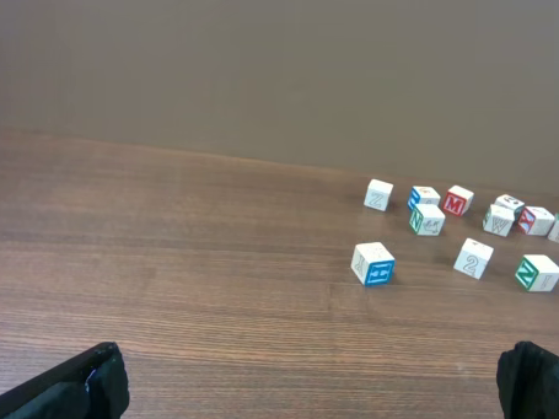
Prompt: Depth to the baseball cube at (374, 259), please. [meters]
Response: about 0.388m

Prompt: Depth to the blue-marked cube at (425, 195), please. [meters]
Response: about 0.538m

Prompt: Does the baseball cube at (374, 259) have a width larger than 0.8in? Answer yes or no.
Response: yes

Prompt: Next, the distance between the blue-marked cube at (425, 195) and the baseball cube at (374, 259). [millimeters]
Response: about 189mm

